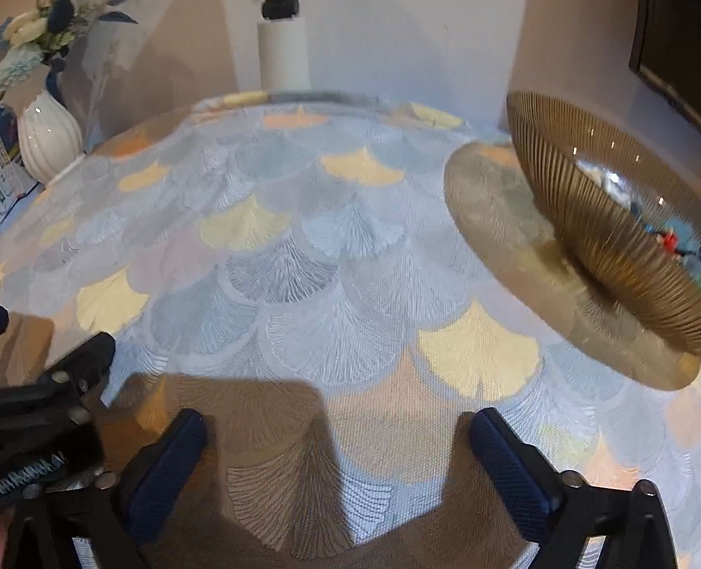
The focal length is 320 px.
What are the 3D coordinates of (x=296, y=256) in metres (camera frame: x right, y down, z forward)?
(-0.027, -0.014, 0.157)

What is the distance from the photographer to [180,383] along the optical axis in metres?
0.110

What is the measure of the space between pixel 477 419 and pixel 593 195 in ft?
0.338

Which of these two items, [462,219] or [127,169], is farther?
[127,169]

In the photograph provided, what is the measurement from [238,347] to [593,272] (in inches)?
7.22

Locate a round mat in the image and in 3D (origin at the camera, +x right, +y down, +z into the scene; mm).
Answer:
(502, 214), at (101, -48, 190)

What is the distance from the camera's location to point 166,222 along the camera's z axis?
0.178 m

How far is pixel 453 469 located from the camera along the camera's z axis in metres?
0.093

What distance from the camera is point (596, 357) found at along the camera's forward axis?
0.120 m

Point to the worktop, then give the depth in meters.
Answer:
(312,286), 0.144 meters

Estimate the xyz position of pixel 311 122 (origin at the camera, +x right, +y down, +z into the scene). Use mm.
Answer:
(-30, -137, 239)

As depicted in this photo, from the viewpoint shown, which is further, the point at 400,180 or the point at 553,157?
the point at 400,180

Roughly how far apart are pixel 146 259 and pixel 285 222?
86 millimetres

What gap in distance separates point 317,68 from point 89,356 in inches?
14.32

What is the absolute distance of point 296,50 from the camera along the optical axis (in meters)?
0.230

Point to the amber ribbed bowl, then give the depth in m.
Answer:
(589,204), 0.104 m

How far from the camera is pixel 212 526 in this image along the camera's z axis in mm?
76

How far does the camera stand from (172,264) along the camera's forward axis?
15.3cm

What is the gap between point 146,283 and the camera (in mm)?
145

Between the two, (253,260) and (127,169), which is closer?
(253,260)
